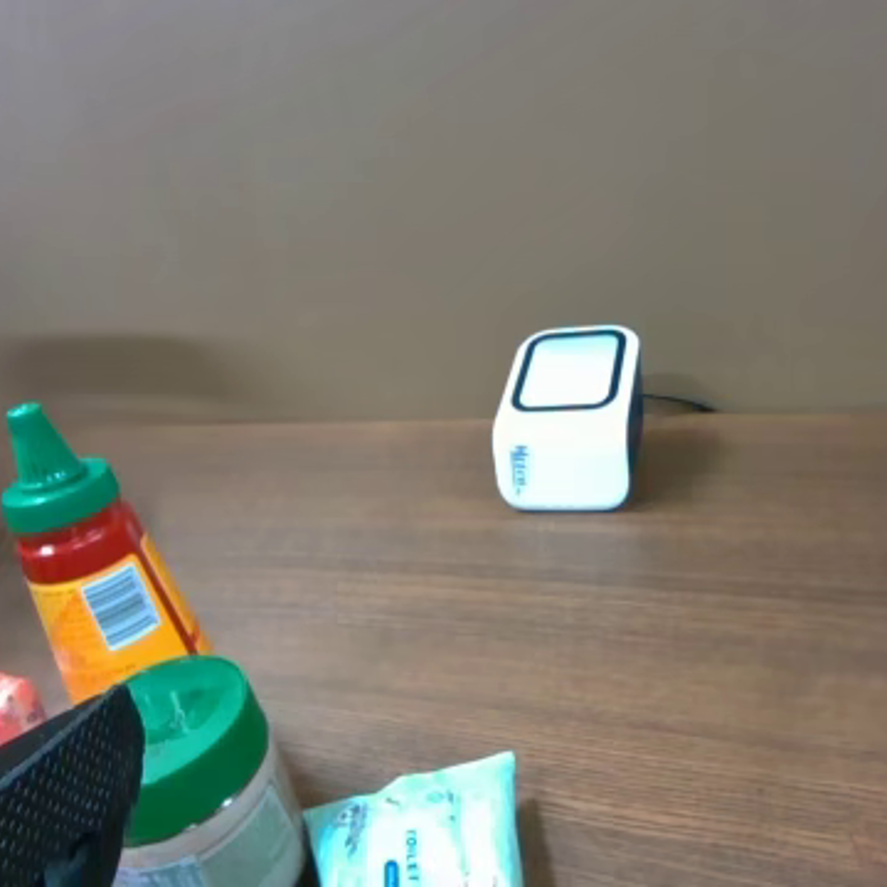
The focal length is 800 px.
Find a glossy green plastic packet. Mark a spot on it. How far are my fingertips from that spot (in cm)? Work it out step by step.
Where the fingertips would meet: pixel (525, 734), depth ≈ 9.5 cm
Glossy green plastic packet: pixel (427, 834), depth ≈ 27.0 cm
Ahead = object depth - fingertip depth = 27.0 - 9.5 = 17.5 cm
Right of the fingertips ≈ -3.4 cm
Down from the fingertips ≈ 9.8 cm
Distance = √(ahead² + right² + down²) = √(17.5² + (-3.4)² + 9.8²) = 20.3 cm
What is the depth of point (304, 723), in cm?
38.1
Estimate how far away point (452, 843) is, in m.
0.267
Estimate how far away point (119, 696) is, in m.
0.091
